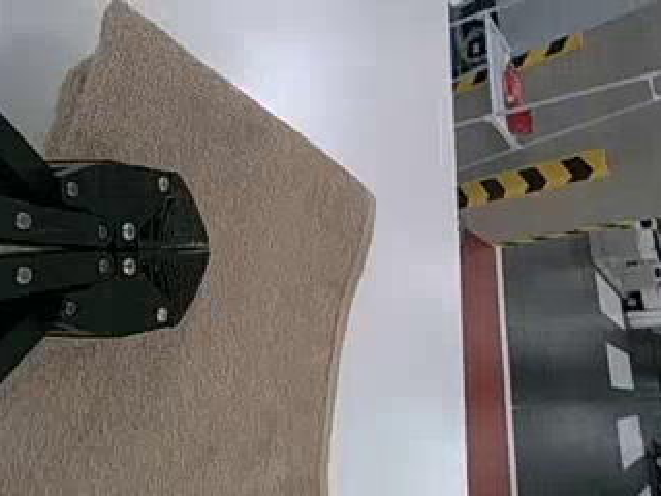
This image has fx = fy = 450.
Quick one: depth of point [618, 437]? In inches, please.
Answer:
Roughly 203.3 inches.
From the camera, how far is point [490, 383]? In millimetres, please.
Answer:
Roughly 2582 millimetres.
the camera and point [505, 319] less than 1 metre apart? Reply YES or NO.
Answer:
NO.
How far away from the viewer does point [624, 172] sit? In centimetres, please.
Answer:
Roughly 181.5 centimetres.
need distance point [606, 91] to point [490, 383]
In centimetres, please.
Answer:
Roughly 166.2 centimetres.
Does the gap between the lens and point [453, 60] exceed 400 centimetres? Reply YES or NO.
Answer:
NO.
